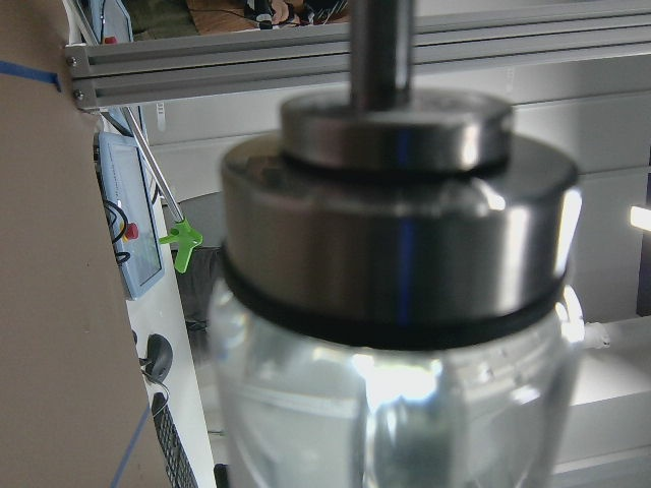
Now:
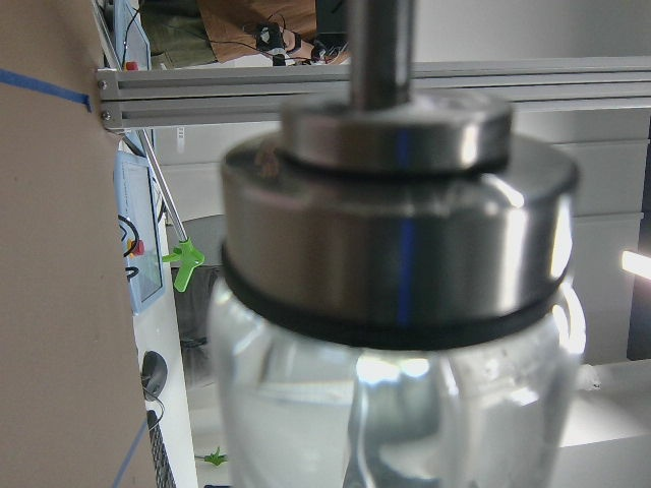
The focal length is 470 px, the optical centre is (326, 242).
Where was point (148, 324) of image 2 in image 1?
[149, 308]
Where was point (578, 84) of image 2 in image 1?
[583, 33]
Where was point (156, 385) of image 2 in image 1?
[161, 368]
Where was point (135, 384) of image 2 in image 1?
[134, 373]
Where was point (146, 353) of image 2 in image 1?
[150, 336]
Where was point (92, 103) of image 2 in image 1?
[61, 82]
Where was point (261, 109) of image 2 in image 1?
[244, 78]
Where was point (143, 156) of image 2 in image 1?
[131, 136]
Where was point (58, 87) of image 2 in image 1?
[20, 67]
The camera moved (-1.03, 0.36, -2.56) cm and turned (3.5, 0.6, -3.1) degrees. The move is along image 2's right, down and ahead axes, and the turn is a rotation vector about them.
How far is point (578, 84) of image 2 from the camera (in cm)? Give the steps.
Match in image 1: (583, 33)
Lens distortion: small
Without the rotation = (583, 33) rotated by (-3.5, -0.6, 3.1) degrees = (580, 81)
Disparity in y = 81 - 84 = -3 px, too small to triangulate
Depth by eye ≈ 58.5 cm
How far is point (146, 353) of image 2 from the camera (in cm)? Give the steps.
Match in image 1: (150, 336)
Lens distortion: small
Without the rotation = (150, 336) rotated by (-3.5, -0.6, 3.1) degrees = (136, 357)
Disparity in x = 136 - 146 = -10 px
Pixels from centre = 136 - 326 = -190 px
Depth = (focal length × move right - pixels from centre × move ahead) / disparity = (470 × (-1.03) - (-190) × (-2.56)) / (-10) = (-484.1 - 486.4) / (-10) = -970.5 / (-10) = 97.0 cm
